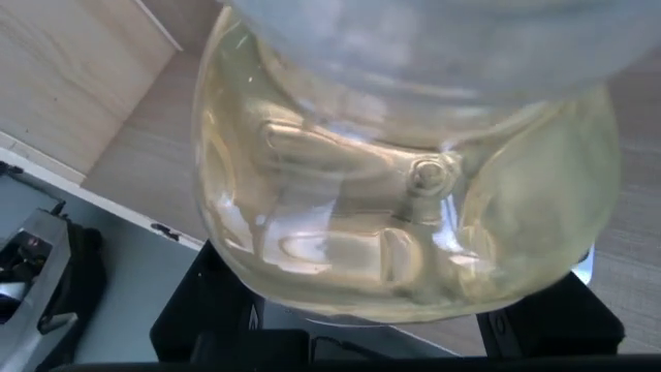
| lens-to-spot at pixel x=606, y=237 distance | 0.304 m |
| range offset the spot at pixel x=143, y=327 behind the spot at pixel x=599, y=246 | 0.944 m |
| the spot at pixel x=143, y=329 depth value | 1.242 m |
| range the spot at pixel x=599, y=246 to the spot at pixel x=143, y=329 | 1.411 m |
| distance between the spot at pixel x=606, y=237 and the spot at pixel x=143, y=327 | 1.419 m |
